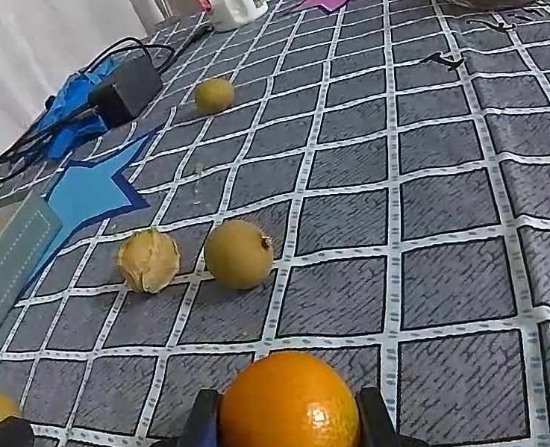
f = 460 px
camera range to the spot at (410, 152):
20.2 cm
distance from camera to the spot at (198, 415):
10.0 cm
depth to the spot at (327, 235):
18.2 cm
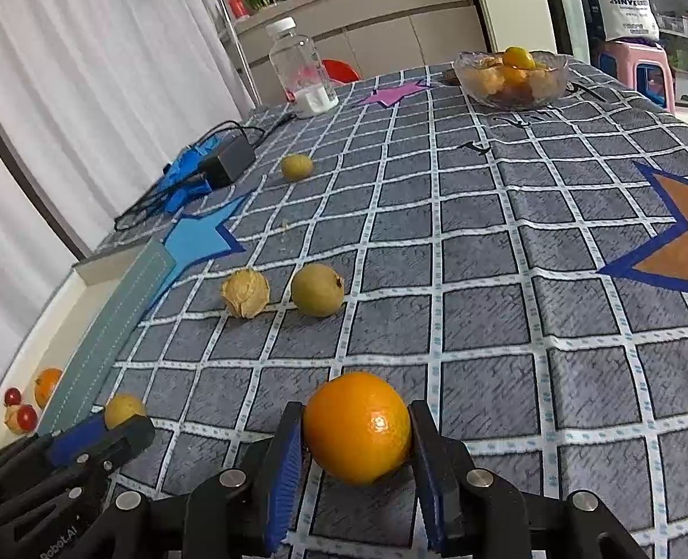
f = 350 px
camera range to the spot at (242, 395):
16.1 cm
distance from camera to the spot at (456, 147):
26.7 cm
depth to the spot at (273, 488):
7.2 cm
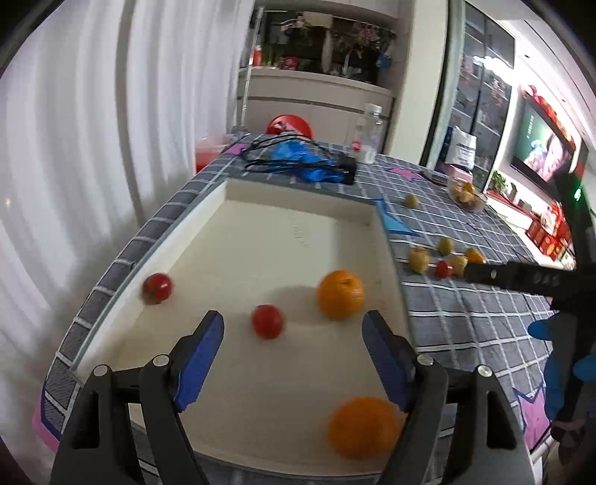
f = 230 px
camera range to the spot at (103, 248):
46.2 cm
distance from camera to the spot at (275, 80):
123.9 cm
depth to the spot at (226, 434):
10.1 cm
